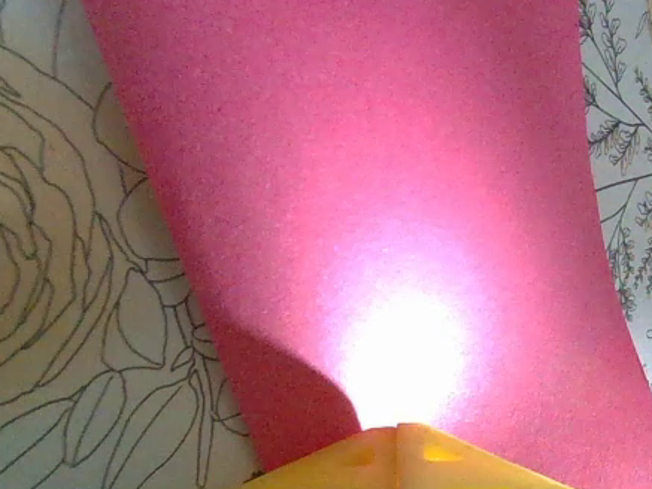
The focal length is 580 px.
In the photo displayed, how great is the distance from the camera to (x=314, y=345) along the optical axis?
3.41 inches

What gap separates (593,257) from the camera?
0.422 ft

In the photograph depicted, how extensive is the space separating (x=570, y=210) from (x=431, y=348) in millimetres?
49

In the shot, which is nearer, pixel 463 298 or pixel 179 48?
pixel 179 48

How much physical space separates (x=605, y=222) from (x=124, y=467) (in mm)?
113

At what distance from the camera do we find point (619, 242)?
0.448 feet

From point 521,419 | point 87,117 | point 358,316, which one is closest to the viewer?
point 87,117

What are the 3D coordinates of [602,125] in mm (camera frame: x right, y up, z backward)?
(65, 28, -130)

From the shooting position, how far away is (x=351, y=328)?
3.55 inches

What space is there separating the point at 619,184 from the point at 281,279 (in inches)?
3.79

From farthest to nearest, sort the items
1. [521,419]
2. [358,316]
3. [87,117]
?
[521,419], [358,316], [87,117]

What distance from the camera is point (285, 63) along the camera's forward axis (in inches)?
3.25

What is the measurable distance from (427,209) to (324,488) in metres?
0.05

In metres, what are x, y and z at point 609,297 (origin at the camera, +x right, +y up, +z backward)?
(0.068, -0.013, -0.134)

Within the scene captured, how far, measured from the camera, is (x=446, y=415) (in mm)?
103

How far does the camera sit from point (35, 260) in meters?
0.07

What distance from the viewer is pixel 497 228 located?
0.11 meters

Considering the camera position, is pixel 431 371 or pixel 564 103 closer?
pixel 431 371

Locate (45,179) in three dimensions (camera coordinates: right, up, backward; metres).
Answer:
(-0.031, 0.007, -0.067)

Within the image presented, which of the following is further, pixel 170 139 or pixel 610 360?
pixel 610 360

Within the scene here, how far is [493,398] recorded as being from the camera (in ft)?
0.36
